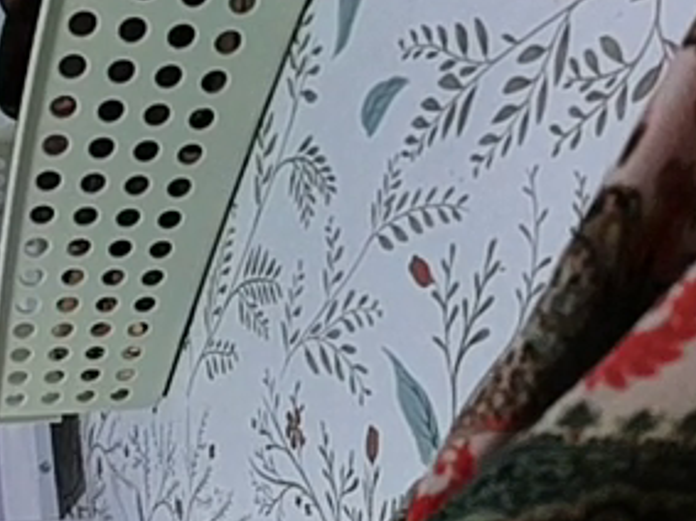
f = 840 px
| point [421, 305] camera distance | 20 cm |
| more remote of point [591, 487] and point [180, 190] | point [180, 190] |
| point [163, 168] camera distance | 28 cm |
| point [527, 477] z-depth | 6 cm |
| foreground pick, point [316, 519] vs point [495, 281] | point [495, 281] |
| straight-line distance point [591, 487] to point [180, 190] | 25 cm |
